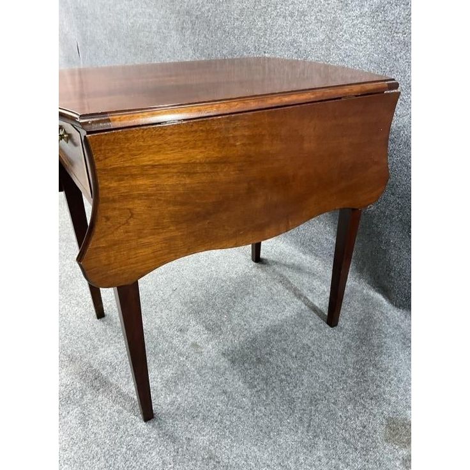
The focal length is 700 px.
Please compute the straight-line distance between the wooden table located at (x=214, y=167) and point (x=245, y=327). Approximately 0.73 meters.
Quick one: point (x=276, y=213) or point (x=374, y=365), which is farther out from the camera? My answer is point (x=374, y=365).
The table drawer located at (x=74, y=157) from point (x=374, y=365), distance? That's roughly 0.98 meters.
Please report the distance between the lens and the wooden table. I'd say 1.44 meters.
